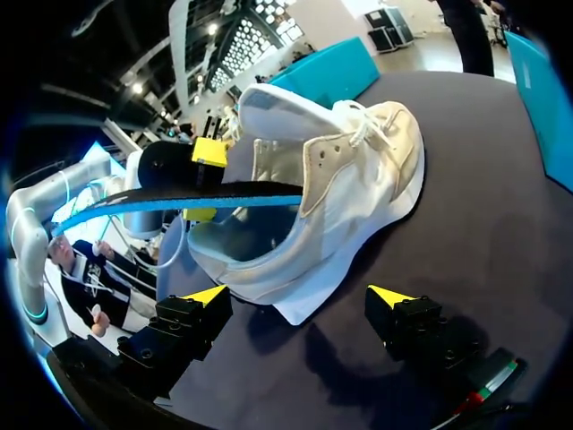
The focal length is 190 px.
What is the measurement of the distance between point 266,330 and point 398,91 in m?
0.491

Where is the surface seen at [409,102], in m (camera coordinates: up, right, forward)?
(0.221, 0.207, 0.258)

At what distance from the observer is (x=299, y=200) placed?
118 mm

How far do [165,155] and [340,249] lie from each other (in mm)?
212

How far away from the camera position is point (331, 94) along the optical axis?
0.334 meters

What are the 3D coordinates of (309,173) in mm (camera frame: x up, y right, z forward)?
(28, 6, 111)

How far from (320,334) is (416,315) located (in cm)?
11.3

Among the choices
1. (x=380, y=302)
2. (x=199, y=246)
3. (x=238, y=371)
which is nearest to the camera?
(x=380, y=302)

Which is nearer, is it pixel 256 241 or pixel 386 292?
pixel 386 292

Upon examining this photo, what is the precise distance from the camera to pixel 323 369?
127 mm

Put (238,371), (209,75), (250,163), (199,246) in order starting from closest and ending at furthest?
(199,246)
(238,371)
(250,163)
(209,75)

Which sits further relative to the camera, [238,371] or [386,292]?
[238,371]

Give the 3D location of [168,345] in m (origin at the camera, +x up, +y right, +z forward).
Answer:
(-0.045, -0.047, 0.045)

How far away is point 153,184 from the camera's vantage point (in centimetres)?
16.1

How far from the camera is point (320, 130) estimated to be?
0.119m

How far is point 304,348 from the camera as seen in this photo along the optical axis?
14.8 centimetres

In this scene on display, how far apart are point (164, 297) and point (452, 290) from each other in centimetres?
59.9

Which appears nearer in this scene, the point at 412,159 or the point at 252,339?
the point at 412,159

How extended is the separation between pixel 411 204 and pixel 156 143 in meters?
0.283

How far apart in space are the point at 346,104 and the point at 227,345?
0.317m

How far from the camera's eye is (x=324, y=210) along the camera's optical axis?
121 mm

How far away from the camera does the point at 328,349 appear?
137 millimetres

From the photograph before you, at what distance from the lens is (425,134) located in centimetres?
20.1
